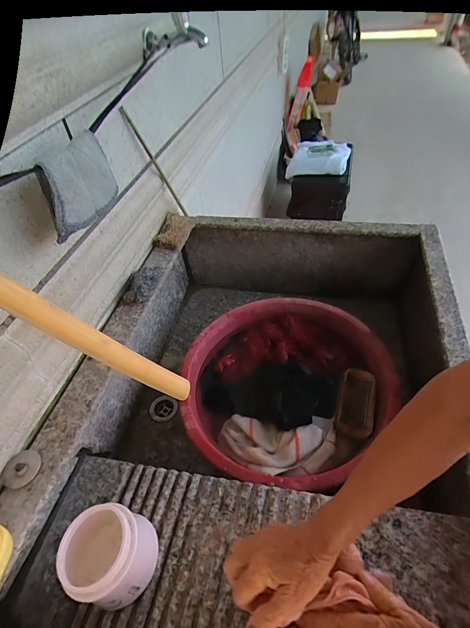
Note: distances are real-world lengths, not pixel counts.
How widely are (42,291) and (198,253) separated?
1.505 ft

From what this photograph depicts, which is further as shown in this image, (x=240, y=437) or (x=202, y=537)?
(x=240, y=437)

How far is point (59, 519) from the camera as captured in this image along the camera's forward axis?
1.670ft

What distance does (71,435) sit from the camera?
1.583ft

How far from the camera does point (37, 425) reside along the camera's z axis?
49.8 cm

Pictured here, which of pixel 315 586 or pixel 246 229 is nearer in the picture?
pixel 315 586

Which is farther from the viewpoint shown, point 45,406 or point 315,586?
point 45,406

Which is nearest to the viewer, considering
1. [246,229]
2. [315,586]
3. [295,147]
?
[315,586]

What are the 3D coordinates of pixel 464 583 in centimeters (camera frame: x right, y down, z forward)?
(23.8, 27.9, 35.8)

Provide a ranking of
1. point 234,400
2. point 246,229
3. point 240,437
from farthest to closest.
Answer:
1. point 246,229
2. point 234,400
3. point 240,437

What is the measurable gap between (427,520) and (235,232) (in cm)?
62.6

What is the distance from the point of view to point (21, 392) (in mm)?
454

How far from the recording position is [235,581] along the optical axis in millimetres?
367

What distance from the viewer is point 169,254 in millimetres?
733

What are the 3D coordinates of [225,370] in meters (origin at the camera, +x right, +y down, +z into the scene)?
(-0.018, 0.108, 0.665)

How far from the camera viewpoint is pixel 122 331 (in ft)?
1.988

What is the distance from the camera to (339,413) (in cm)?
58.5

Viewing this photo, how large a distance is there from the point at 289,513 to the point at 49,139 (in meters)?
0.580

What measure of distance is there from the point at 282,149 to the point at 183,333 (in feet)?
5.373

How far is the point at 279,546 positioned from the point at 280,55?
1.963 meters

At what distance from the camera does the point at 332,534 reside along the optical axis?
33.8cm

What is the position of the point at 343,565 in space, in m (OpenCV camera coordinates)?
(0.118, 0.273, 0.376)

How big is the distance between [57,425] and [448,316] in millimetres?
618
